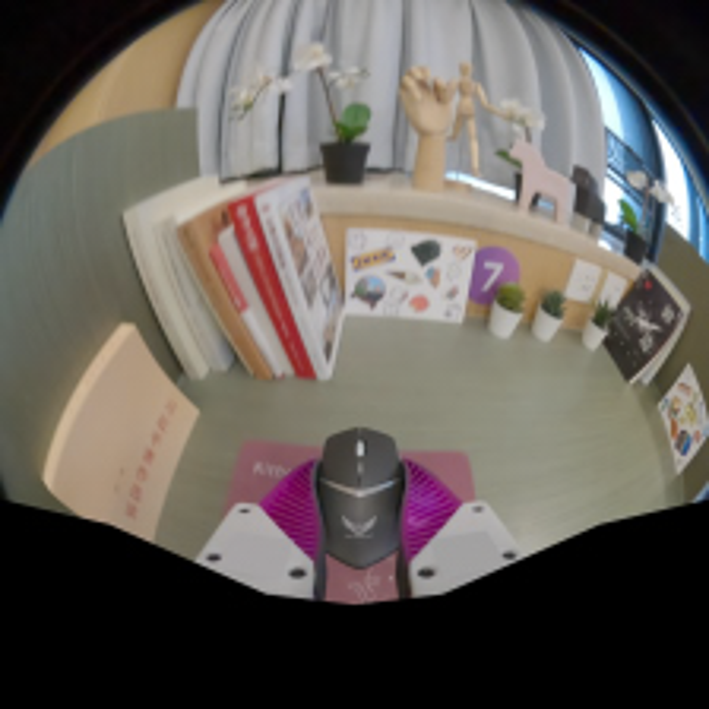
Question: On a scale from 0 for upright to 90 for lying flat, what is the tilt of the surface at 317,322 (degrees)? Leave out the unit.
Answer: 12

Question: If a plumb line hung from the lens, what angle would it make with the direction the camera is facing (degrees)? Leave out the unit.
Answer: 47

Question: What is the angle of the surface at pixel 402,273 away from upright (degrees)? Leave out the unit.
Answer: 11

